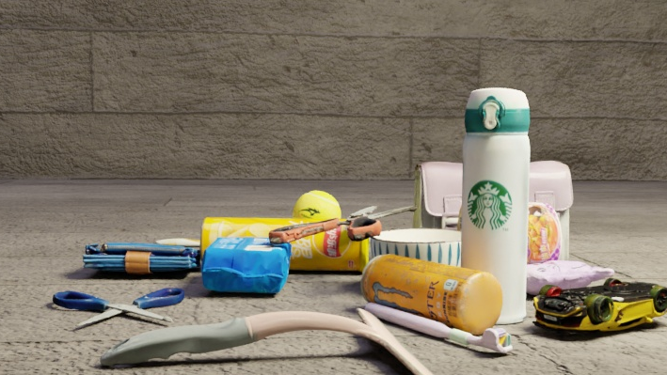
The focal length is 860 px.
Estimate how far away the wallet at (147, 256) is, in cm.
108.4
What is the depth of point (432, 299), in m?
0.801
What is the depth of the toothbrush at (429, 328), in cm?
78.2
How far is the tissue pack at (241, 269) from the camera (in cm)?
100.0
